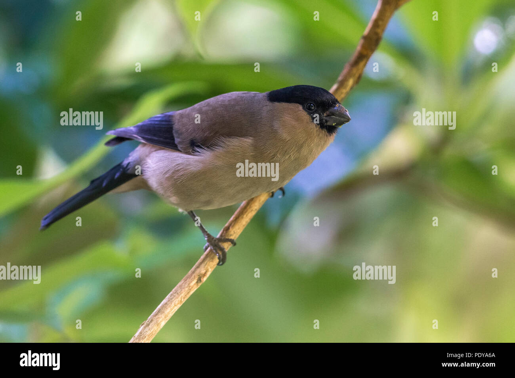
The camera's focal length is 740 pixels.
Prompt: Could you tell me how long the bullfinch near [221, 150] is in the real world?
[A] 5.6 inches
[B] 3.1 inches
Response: [A] 5.6 inches

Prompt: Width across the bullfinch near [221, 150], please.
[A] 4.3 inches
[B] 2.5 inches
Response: [B] 2.5 inches

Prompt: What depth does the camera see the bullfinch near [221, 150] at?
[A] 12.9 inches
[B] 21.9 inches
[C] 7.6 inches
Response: [A] 12.9 inches

